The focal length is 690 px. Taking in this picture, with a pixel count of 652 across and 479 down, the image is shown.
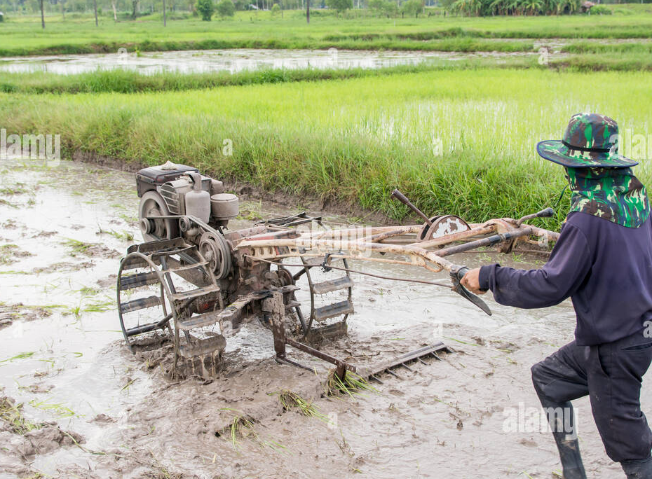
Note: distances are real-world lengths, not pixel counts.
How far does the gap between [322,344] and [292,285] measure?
501 millimetres

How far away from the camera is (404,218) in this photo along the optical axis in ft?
23.0

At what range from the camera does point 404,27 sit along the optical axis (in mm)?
33668

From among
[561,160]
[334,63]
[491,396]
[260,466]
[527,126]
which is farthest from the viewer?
[334,63]

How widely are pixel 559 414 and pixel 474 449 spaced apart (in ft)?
2.08

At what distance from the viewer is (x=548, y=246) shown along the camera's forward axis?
3.36 meters

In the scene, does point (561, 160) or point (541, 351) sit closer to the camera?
point (561, 160)

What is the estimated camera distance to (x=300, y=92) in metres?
12.8

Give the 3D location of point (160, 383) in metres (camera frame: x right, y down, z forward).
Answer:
(-1.00, 0.87, 4.13)

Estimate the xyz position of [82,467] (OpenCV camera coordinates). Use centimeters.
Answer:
(-117, 110, 326)

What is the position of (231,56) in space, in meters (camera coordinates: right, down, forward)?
(-3.39, -6.53, 24.86)

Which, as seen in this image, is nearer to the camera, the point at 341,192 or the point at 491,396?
the point at 491,396

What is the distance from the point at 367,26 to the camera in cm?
3623

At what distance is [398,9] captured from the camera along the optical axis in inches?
2231

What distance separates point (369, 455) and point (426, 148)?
15.6 feet

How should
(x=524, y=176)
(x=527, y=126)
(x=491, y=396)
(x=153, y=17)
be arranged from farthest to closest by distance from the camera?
(x=153, y=17) > (x=527, y=126) > (x=524, y=176) > (x=491, y=396)

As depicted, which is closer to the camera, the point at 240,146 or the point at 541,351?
the point at 541,351

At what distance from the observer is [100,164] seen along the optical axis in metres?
10.5

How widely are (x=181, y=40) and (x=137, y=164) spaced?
21598 millimetres

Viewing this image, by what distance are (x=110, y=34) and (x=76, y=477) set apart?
34387 mm

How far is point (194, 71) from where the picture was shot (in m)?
18.1

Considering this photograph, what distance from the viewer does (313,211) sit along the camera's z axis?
7682 millimetres

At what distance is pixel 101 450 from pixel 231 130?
5.96 m
